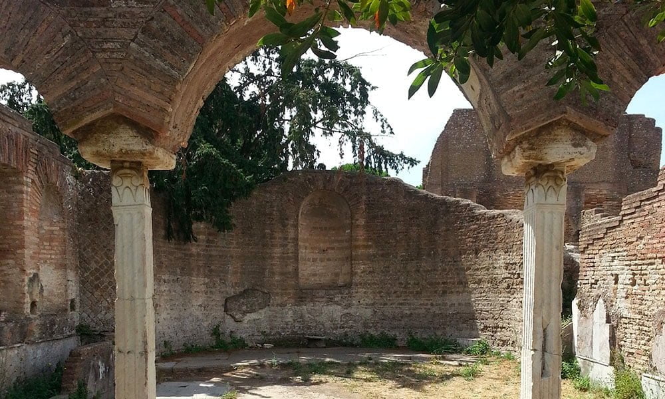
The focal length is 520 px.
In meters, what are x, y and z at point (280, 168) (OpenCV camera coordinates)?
(-1.42, -0.85, 14.23)

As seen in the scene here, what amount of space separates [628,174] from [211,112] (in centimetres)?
1422

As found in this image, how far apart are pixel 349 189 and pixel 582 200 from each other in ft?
28.0

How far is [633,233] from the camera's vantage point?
7.54 metres

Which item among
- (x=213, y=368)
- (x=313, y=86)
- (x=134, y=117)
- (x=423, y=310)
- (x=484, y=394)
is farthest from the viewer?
(x=313, y=86)

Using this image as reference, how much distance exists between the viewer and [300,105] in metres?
13.7

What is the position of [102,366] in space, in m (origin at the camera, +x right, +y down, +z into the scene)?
(-3.40, 2.47, 7.62)

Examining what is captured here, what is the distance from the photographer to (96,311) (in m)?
9.71

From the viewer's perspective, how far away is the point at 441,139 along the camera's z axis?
18594 mm

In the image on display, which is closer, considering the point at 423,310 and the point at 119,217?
the point at 119,217

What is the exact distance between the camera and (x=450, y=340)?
12367mm

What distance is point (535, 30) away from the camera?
2.32 metres

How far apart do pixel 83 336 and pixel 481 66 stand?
27.7 ft

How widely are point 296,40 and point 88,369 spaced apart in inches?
266

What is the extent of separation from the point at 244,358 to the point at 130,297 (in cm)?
784

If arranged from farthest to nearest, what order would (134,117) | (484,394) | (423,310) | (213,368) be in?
(423,310) → (213,368) → (484,394) → (134,117)

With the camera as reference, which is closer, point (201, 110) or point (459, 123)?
point (201, 110)

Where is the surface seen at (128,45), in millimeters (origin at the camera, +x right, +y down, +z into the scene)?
(-1447, -1093, 3656)

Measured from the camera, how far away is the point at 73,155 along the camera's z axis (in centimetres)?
1256

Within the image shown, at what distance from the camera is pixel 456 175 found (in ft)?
60.6

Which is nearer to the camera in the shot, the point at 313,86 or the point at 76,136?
the point at 76,136

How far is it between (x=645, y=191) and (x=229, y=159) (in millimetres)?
9103

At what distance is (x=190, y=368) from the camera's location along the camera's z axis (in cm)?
1000
